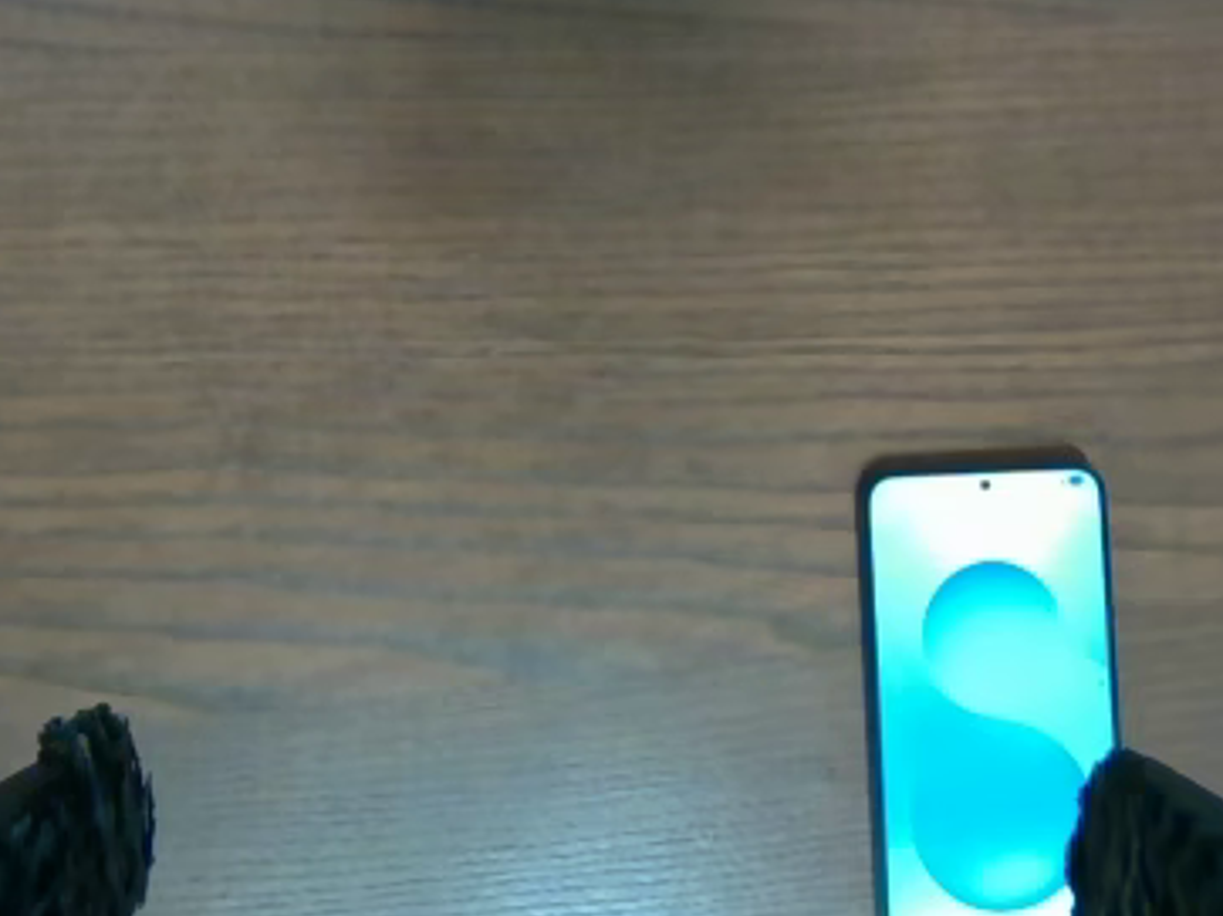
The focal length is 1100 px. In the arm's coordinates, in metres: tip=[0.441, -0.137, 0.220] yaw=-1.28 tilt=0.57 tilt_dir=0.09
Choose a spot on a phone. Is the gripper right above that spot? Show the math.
Phone: pixel (984, 525)
Going straight down, the gripper lands at: (510, 623)
Offset right in the picture ≈ 0.139 m
Offset up in the picture ≈ 0.029 m
Picture right, in the arm's axes = (cos(yaw), sin(yaw)) = (cos(-1.28), sin(-1.28)) = (0.287, -0.958)
Picture up, in the arm's axes = (-sin(yaw), cos(yaw)) = (0.958, 0.287)
Move = offset right * picture right + offset up * picture up = 0.139 * (0.287, -0.958) + 0.029 * (0.958, 0.287) = (0.068, -0.125) m
Target = tip + move = (0.441, -0.137) + (0.068, -0.125) = (0.509, -0.262) m
Length of the move = sqrt(0.068^2 + (-0.125)^2) = 0.142 m
Lined up (within 0.02 m)? 0.142 >= 0.02, so no
